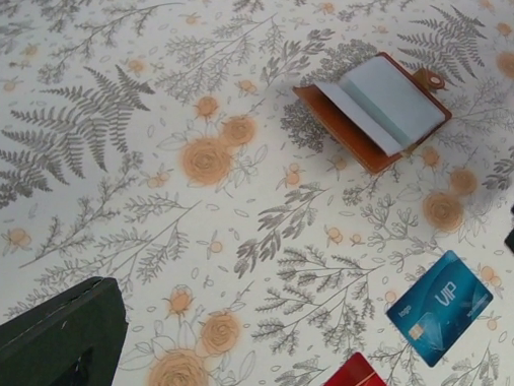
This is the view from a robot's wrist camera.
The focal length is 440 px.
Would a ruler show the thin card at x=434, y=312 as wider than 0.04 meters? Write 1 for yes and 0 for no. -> 1
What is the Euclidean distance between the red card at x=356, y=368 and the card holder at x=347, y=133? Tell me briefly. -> Straight-line distance, the red card at x=356, y=368 to the card holder at x=347, y=133: 0.182 meters.
